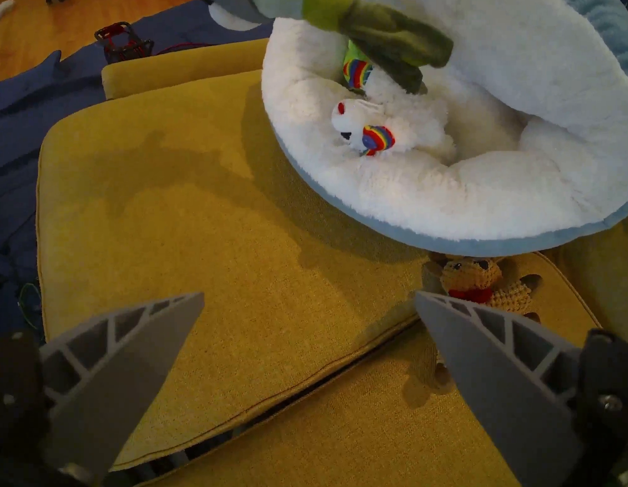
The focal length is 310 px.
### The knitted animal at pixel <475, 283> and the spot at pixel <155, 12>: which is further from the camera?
The spot at pixel <155, 12> lies farther out.

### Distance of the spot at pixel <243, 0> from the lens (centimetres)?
It's roughly 25.8 centimetres from the lens.

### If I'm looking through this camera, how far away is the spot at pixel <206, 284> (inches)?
14.0 inches from the camera.

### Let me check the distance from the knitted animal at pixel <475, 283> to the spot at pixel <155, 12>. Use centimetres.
Close to 266.7 centimetres.

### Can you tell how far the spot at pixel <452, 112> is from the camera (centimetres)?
It's 40.2 centimetres away.

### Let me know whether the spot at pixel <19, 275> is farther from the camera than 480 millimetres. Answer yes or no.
yes

